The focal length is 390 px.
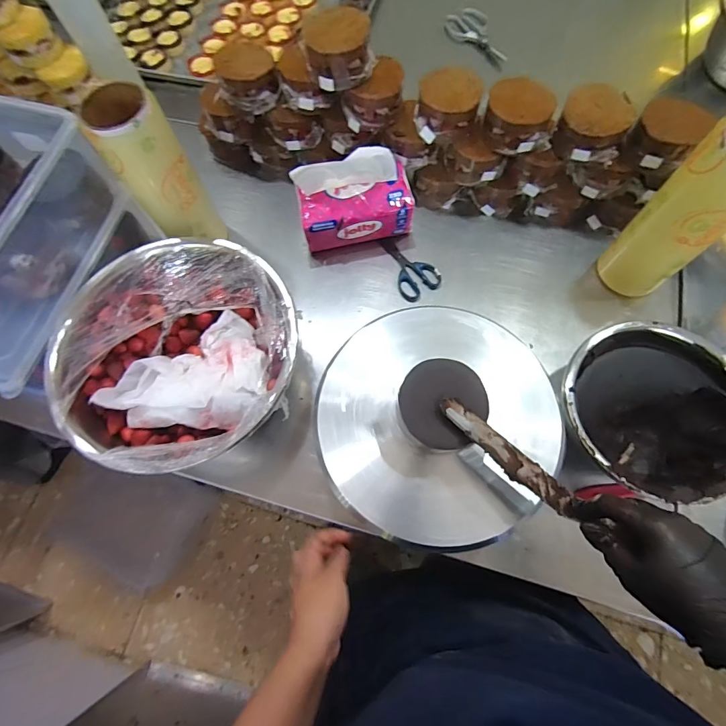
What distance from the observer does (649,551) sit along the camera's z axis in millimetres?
299

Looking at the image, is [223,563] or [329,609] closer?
[329,609]

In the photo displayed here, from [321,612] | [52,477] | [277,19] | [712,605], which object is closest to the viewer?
[712,605]

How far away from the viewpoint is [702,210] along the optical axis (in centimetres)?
47.3

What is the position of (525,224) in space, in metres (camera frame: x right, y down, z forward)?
(0.299, -0.255, 0.716)

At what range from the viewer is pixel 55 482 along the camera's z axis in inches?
48.73

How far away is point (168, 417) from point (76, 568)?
3.221 feet

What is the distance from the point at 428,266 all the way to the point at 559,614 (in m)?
0.53

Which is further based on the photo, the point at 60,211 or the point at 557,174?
the point at 557,174

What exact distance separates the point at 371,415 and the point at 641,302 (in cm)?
51.9

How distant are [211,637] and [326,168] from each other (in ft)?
4.05

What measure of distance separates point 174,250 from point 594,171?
663 millimetres

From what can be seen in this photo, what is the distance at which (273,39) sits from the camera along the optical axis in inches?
33.70

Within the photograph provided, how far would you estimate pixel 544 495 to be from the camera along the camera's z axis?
0.37 m

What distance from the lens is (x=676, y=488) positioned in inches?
17.91

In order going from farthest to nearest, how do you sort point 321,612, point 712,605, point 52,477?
point 52,477
point 321,612
point 712,605

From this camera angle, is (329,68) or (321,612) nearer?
(321,612)

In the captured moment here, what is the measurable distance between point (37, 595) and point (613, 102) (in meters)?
1.71

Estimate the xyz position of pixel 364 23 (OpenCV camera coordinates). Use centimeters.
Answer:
(0.2, -47.3, 54.2)

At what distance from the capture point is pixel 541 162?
62.0cm

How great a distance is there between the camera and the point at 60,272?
1.791 ft

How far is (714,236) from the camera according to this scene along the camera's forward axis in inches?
19.65

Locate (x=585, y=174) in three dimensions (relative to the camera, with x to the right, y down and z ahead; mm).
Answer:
(357, -304, 625)
